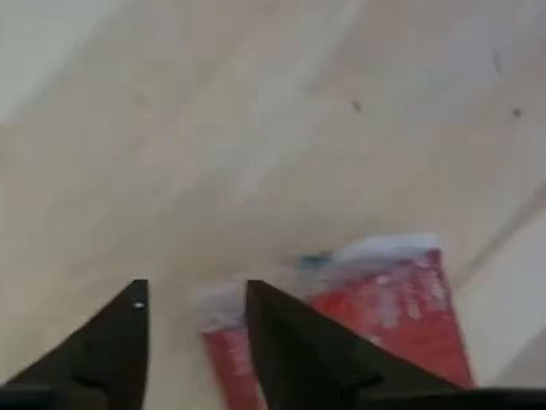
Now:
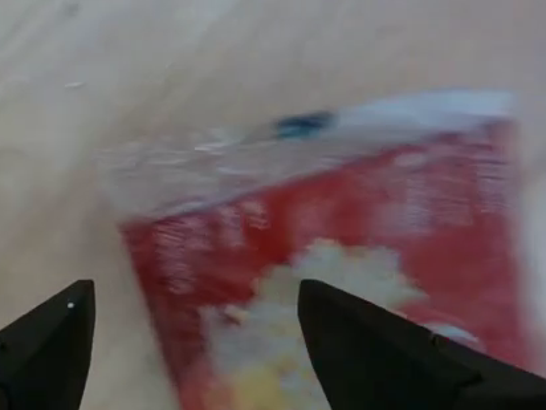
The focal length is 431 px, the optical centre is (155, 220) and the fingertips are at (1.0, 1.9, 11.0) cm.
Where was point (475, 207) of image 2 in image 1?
[424, 307]
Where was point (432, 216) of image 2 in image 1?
[399, 315]
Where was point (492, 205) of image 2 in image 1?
[435, 305]
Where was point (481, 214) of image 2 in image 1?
[429, 311]
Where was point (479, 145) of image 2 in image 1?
[424, 267]
